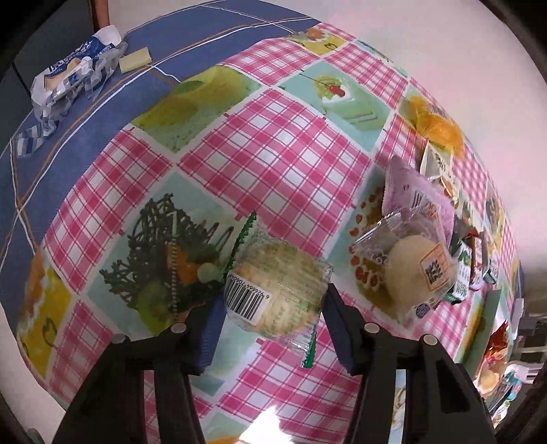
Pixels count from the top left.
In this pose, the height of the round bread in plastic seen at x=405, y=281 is 44 mm.
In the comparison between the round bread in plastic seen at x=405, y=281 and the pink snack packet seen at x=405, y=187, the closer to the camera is the round bread in plastic.
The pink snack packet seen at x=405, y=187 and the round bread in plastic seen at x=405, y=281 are 78 mm apart.
